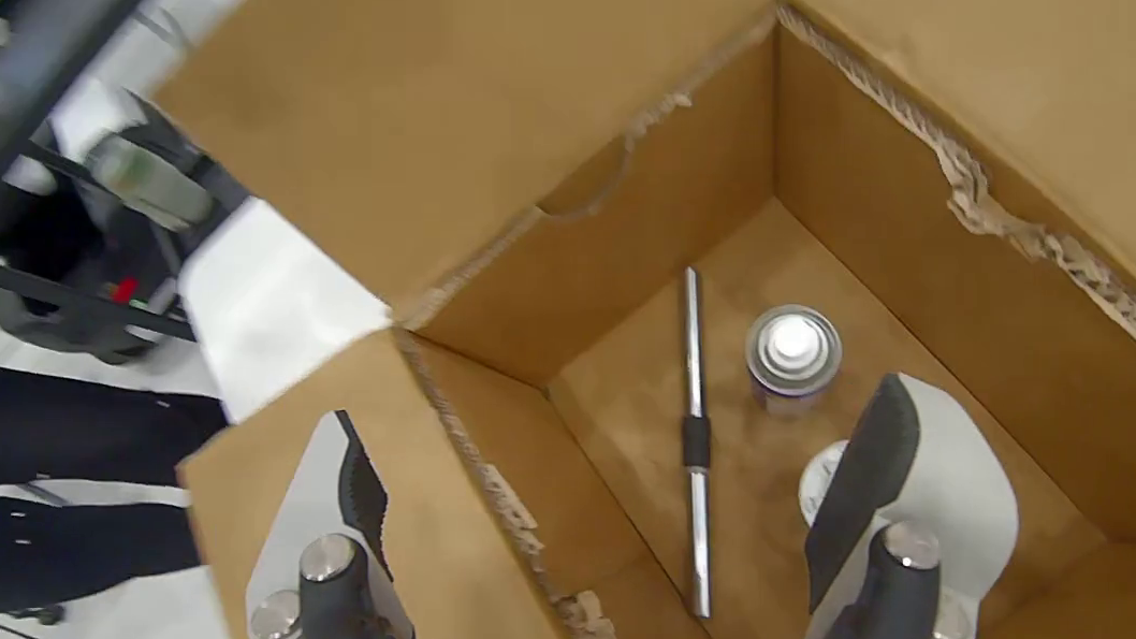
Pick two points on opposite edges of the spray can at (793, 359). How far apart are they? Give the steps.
True span: about 4.5 cm
Edges: (746, 359), (840, 359)
Span in pixels = 840 - 746 = 94 px
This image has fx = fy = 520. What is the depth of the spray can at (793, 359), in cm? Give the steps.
Distance = focal length * true span / span in pixels = 520 * 4.5 / 94 = 24.9 cm
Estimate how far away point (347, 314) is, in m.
0.457
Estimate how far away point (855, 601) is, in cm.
7.8
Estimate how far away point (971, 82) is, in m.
0.191
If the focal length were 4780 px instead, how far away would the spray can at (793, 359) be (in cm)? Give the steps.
Distance = focal length * true span / span in pixels = 4780 * 4.5 / 94 = 228.8 cm
